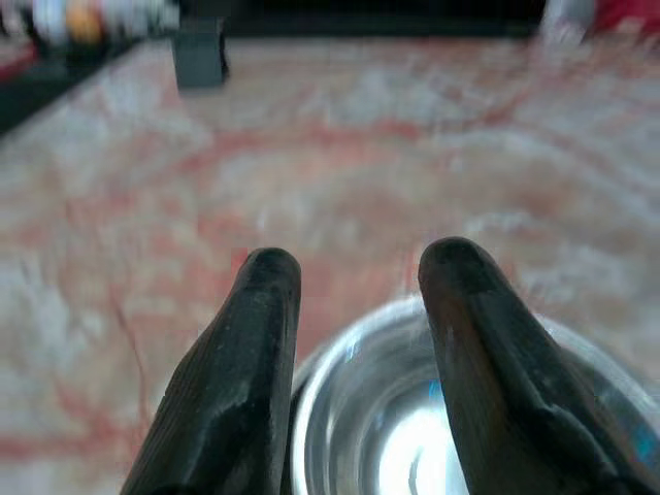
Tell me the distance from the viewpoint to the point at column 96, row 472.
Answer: The z-distance from the camera to the point at column 96, row 472 is 201 millimetres.
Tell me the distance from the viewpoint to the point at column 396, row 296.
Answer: The z-distance from the camera to the point at column 396, row 296 is 282 millimetres.
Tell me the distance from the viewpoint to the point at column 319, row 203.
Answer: The z-distance from the camera to the point at column 319, row 203 is 367 millimetres.
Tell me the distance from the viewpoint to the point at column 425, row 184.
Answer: The z-distance from the camera to the point at column 425, row 184 is 387 millimetres.
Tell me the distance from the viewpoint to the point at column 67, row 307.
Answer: The z-distance from the camera to the point at column 67, row 307 is 284 millimetres.
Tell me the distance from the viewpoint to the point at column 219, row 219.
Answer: The z-distance from the camera to the point at column 219, row 219 is 354 millimetres.
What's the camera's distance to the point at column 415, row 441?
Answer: The distance from the camera to the point at column 415, row 441 is 203 millimetres.
